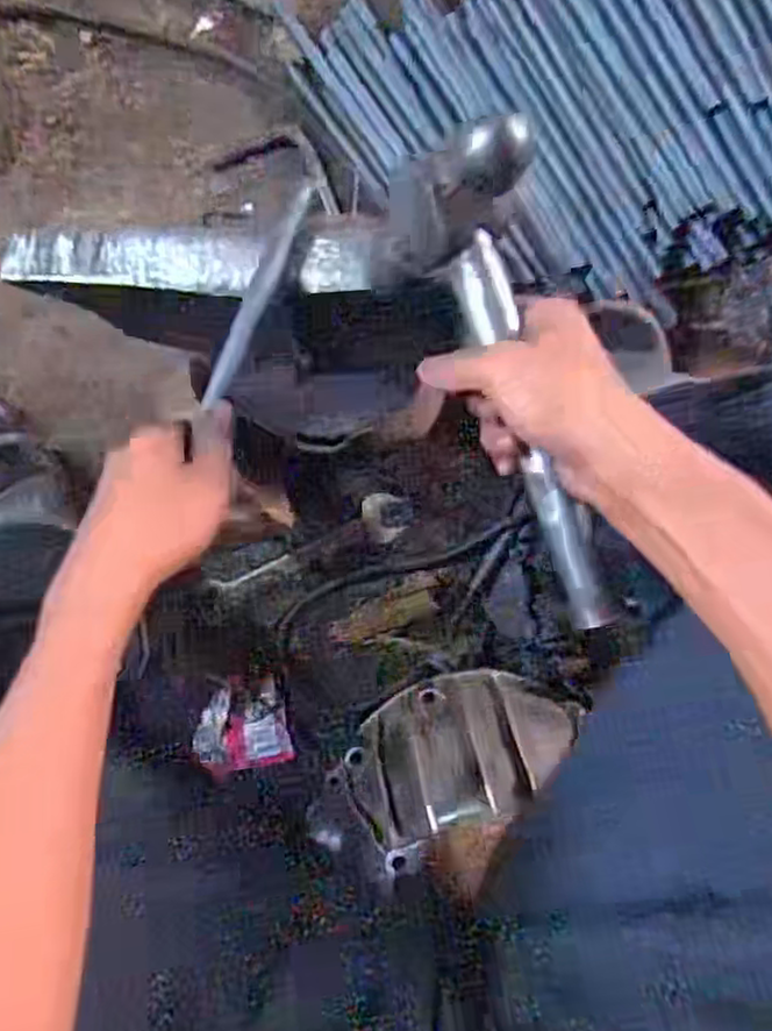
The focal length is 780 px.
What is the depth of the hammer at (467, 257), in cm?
39.6
